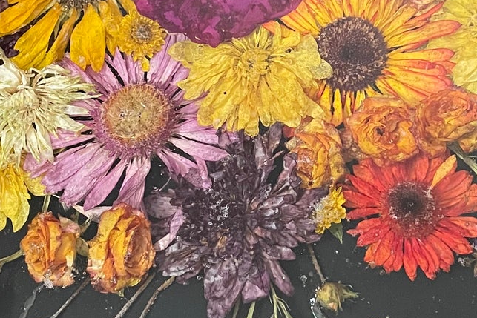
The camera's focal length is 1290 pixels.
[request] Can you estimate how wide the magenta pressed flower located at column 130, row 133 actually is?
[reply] To grasp the magenta pressed flower located at column 130, row 133, the gripper must open about 2.7 in.
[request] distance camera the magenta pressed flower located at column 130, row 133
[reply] The magenta pressed flower located at column 130, row 133 sits 19.5 in from the camera.
